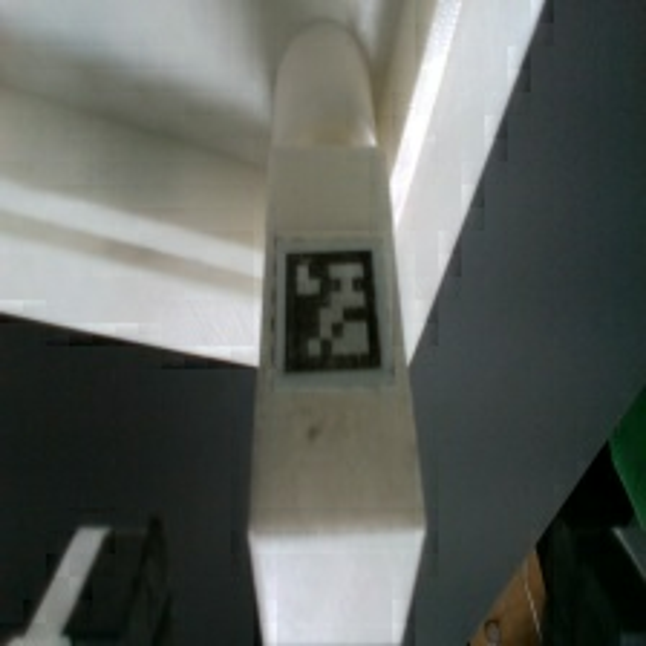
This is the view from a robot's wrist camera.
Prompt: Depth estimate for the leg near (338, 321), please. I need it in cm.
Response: 10

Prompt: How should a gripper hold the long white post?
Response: Grip it firmly across its two flat, parallel sides and keep it aligned to avoid tilting it.

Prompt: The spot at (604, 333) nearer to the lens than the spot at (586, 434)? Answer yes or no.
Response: Yes.

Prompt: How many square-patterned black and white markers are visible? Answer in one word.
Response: One

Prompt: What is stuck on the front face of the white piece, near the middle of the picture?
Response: A black and white fiducial marker

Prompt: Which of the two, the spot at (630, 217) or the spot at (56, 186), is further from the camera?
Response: spot at (630, 217)

